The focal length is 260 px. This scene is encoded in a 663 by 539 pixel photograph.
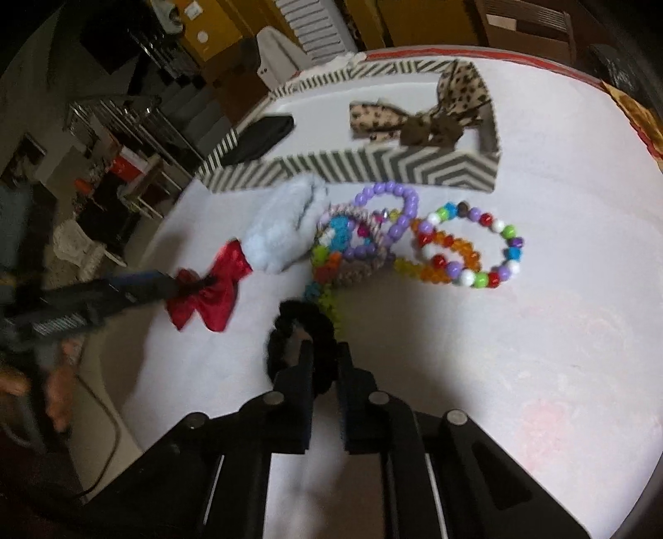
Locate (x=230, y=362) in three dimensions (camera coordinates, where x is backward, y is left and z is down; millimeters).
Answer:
(-180, 69, 60)

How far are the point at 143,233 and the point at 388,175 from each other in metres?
3.094

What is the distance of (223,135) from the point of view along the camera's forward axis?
83.91 inches

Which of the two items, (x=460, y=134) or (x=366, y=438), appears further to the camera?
(x=460, y=134)

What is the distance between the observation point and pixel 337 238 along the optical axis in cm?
16.8

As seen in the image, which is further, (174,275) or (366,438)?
(174,275)

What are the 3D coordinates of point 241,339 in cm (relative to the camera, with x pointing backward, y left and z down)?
(-18.4, 6.0, 4.2)

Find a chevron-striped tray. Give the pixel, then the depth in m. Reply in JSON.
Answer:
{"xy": [373, 166], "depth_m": 0.178}

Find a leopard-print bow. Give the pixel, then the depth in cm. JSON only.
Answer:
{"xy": [418, 120], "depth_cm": 18.4}

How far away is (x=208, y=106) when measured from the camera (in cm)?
208.3

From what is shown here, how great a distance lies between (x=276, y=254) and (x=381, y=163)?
104mm

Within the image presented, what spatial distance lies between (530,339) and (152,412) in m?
0.319

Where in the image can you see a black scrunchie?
(290, 327)

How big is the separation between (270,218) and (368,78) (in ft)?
0.982

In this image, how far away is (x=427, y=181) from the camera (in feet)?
0.559

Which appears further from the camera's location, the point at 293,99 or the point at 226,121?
the point at 226,121

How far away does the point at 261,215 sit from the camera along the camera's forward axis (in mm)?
172

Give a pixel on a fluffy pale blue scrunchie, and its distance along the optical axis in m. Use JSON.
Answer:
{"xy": [286, 232], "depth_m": 0.152}

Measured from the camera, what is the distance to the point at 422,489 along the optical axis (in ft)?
0.131

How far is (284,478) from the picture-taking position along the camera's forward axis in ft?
0.411

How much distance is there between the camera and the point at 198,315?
8.50 inches
